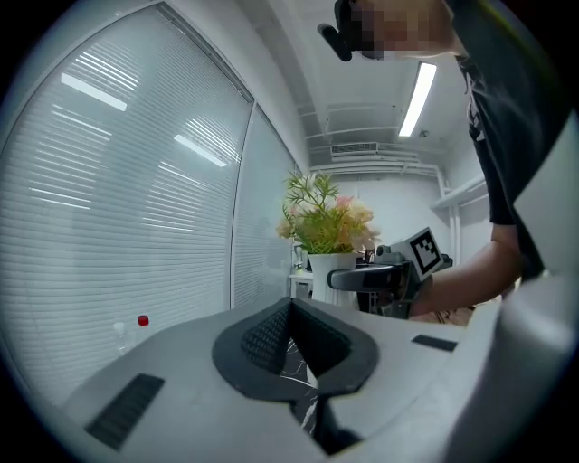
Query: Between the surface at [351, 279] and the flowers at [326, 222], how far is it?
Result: approx. 0.077 meters
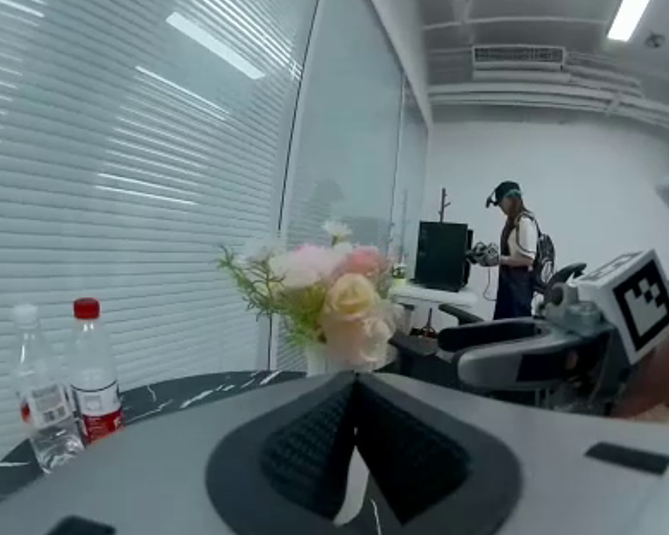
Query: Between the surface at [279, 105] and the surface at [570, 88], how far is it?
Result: approx. 2.932 meters
